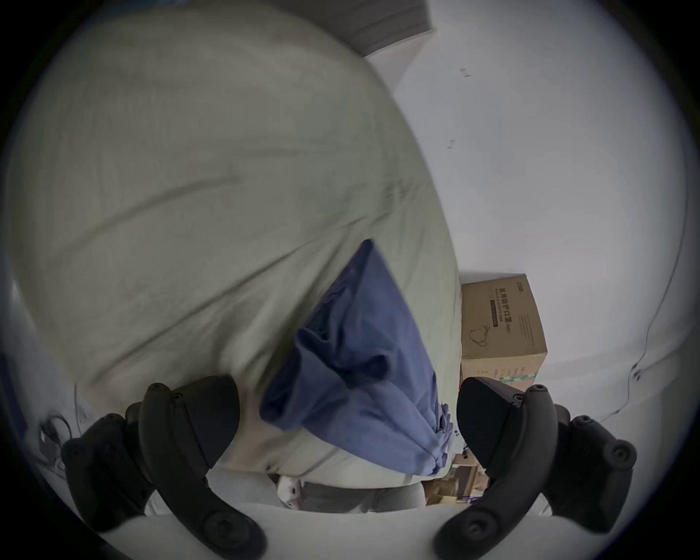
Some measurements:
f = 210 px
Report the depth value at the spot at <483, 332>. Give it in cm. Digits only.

99.2

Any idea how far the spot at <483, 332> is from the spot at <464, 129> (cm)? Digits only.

107.6

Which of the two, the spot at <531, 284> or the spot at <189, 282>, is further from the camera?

spot at <531, 284>

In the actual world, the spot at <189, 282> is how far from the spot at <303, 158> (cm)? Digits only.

13.4

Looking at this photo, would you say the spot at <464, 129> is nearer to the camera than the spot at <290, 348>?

no

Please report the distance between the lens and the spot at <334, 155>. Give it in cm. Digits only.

19.2

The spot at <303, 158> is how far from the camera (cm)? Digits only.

15.2

